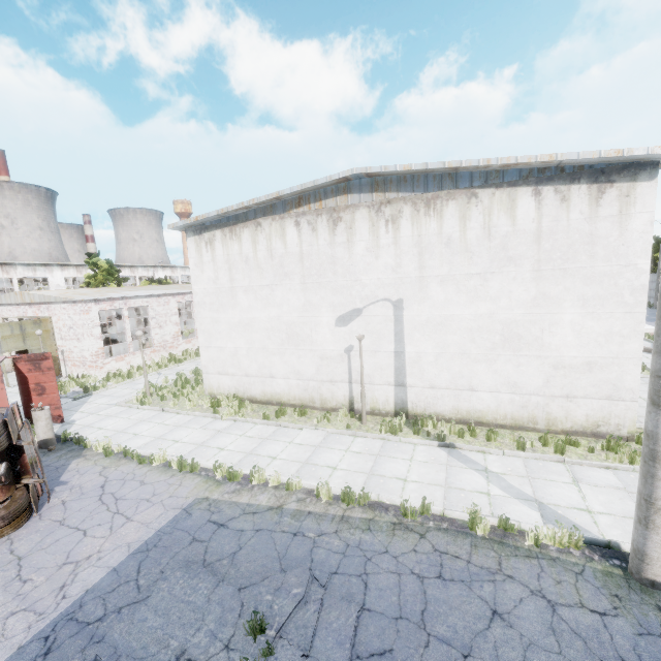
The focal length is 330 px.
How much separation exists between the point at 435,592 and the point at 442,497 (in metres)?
2.59

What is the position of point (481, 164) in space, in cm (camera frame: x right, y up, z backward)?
(445, 488, -973)

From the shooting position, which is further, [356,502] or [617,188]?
[617,188]

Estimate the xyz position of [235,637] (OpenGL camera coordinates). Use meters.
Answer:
(-1.46, -4.75, -5.11)

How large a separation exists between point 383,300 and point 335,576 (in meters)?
8.43

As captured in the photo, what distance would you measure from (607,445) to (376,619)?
8.54m

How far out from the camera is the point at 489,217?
34.1ft

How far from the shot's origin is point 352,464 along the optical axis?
9.67 metres

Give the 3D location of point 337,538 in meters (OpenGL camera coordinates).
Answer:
(0.14, -4.37, -6.94)

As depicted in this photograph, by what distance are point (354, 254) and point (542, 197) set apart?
6.01 m

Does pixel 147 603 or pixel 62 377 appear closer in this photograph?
pixel 147 603

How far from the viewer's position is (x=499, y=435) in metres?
10.9

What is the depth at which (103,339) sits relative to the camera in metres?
32.0

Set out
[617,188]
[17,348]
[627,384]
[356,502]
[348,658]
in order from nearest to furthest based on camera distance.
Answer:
[348,658] < [356,502] < [617,188] < [627,384] < [17,348]

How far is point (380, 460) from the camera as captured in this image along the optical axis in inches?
386

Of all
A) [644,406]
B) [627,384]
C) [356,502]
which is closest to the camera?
[356,502]

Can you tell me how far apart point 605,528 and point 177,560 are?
8756 millimetres

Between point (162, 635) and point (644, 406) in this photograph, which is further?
point (644, 406)

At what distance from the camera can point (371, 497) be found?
26.4 feet

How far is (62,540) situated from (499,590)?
29.5 feet

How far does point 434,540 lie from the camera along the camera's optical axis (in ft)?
22.1

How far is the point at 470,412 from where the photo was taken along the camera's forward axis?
11.6 meters

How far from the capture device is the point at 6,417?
7410mm
